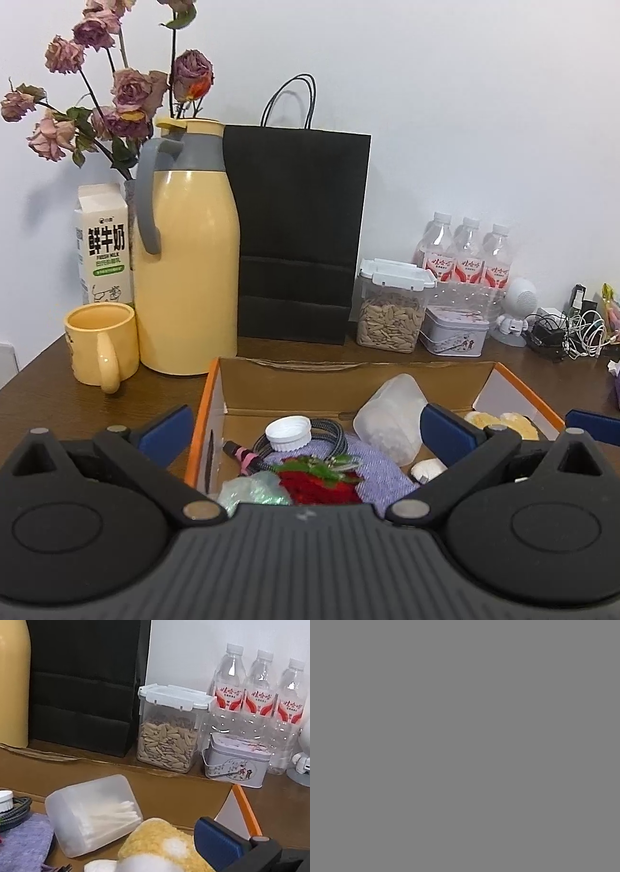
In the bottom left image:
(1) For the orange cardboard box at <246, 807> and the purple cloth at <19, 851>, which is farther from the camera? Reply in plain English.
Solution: Measured from the camera, the farther of the orange cardboard box at <246, 807> and the purple cloth at <19, 851> is the orange cardboard box.
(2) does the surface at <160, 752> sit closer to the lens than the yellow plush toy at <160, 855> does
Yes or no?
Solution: No
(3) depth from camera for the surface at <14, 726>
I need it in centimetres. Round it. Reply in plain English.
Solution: From the viewpoint of this photo, the surface at <14, 726> is 45 centimetres away.
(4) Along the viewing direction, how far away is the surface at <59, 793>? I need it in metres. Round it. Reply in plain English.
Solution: The camera sees the surface at <59, 793> at a depth of 0.27 metres.
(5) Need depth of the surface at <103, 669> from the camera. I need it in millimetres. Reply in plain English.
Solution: The surface at <103, 669> appears at a camera distance of 507 millimetres.
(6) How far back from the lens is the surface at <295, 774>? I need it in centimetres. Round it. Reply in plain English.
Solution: The range from the camera to the surface at <295, 774> is 58 centimetres.
